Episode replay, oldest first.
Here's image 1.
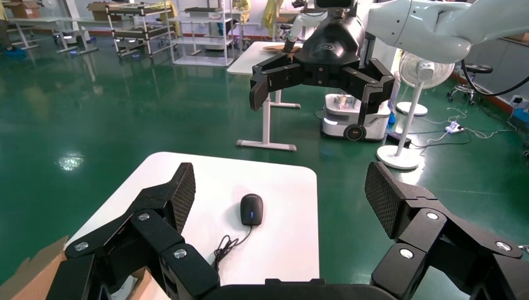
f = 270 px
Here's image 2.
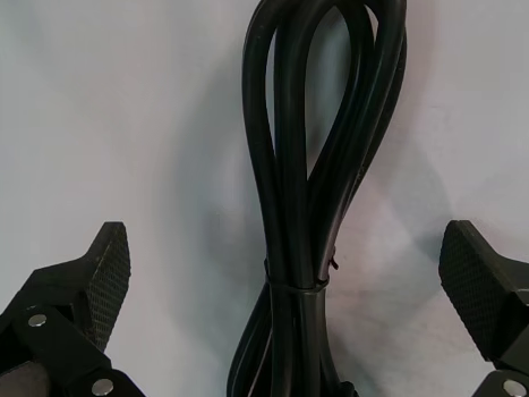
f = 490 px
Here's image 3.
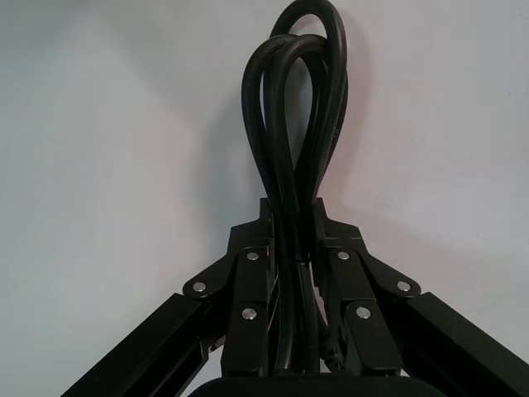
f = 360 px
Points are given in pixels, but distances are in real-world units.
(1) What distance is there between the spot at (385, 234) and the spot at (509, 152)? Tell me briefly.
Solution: Approximately 0.06 m.
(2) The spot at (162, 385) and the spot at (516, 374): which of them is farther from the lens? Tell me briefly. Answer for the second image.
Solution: The spot at (162, 385) is the farther one.
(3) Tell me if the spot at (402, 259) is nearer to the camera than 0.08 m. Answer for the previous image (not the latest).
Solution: No
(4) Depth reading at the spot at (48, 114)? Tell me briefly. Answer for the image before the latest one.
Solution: 0.20 m or so.
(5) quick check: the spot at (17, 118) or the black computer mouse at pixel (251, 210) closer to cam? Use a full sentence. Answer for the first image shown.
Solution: The black computer mouse at pixel (251, 210) is the nearer one.
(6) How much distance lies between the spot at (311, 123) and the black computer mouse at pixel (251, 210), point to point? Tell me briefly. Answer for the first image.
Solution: Best guess: 2.18 m.
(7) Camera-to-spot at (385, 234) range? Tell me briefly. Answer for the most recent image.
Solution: Depth: 0.16 m.
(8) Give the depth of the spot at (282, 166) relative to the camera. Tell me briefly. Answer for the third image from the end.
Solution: 0.91 m, roughly.
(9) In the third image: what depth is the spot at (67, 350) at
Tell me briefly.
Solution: Estimated at 0.29 m.
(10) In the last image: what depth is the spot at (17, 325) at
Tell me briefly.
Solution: Its depth is about 0.30 m.
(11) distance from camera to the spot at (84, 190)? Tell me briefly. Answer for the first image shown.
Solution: Around 1.93 m.
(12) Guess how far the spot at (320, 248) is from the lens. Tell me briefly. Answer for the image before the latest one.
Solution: Roughly 0.15 m from the viewpoint.
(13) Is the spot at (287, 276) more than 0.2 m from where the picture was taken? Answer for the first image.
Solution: Yes
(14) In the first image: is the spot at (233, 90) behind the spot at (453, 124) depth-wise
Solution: Yes
